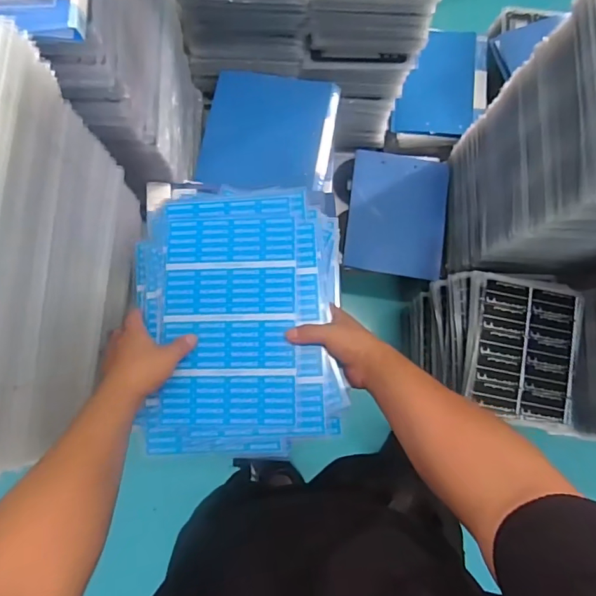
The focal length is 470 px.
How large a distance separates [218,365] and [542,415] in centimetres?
66.1

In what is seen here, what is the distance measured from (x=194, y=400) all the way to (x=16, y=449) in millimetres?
212

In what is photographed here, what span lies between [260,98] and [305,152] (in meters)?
0.17

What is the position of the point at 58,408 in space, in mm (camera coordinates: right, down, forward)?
(-237, 110, 462)

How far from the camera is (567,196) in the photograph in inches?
28.14

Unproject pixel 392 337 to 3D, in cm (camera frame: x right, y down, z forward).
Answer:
(27.6, 11.4, 136.9)

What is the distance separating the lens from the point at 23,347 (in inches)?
15.57

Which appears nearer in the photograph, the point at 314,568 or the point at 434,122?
the point at 314,568

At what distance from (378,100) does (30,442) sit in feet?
3.14

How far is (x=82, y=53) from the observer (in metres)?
0.47

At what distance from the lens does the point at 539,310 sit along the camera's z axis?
92.0 centimetres

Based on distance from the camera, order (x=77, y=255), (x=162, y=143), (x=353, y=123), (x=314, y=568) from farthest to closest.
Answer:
(x=353, y=123) → (x=162, y=143) → (x=77, y=255) → (x=314, y=568)

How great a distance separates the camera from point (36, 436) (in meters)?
0.42

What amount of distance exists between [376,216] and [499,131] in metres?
0.35

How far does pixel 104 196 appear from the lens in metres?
0.54

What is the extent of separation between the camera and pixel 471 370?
0.90 meters

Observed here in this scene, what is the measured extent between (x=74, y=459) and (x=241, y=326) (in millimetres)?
244

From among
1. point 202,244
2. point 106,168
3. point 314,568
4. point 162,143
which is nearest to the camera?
point 314,568

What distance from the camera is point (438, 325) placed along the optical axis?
1.05 meters

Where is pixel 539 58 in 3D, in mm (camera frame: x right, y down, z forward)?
(409, -405, 792)

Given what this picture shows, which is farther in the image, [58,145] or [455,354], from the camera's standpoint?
[455,354]

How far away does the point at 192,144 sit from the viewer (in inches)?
36.42

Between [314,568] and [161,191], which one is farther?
[161,191]
